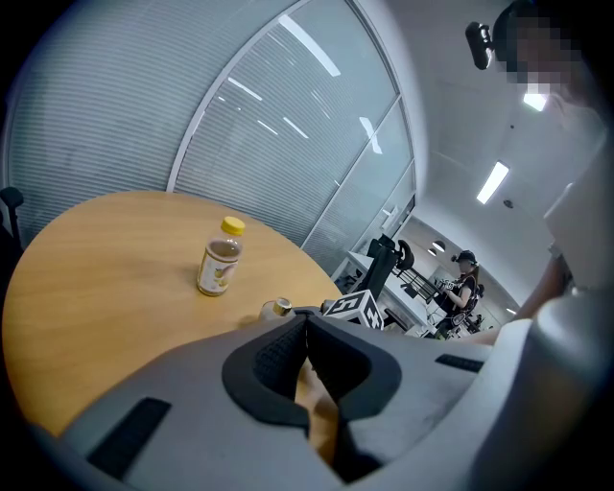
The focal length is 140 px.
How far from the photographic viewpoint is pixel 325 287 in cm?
58.9

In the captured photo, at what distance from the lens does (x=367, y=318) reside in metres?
0.16

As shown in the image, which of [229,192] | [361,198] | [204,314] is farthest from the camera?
[361,198]

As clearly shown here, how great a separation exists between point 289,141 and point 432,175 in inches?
145.37

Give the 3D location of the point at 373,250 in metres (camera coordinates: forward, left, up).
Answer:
(2.262, -1.109, -0.071)

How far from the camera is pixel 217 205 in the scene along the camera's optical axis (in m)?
0.68

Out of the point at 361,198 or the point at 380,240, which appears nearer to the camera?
the point at 361,198

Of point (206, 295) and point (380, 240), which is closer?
point (206, 295)

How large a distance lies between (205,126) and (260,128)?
266mm

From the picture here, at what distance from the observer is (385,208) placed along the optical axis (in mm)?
2056

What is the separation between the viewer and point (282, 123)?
2.083 ft

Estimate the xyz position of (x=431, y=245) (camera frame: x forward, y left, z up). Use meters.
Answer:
(3.196, -3.359, 0.014)

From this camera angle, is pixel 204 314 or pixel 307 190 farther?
pixel 307 190

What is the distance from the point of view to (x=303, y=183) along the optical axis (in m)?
0.97

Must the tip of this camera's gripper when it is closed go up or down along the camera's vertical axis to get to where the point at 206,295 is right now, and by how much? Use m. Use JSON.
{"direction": "down", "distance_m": 0.052}

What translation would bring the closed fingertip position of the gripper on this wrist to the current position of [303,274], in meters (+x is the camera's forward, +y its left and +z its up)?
(0.471, 0.019, -0.062)

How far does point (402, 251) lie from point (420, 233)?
11.774 feet

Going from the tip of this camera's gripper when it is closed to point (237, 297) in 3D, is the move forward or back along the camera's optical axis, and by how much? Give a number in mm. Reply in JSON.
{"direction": "forward", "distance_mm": 201}

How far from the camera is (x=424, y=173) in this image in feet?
7.17

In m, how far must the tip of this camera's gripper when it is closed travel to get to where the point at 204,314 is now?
0.25

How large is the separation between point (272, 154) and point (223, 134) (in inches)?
11.32

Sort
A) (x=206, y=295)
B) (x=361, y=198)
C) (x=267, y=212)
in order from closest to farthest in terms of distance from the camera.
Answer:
(x=206, y=295), (x=267, y=212), (x=361, y=198)

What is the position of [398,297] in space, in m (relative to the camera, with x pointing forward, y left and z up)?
(1.109, -0.809, -0.451)

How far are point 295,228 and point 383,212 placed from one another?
1607 mm

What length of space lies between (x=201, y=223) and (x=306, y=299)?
46.8cm

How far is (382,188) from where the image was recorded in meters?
1.64

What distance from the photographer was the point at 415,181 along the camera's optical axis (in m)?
2.17
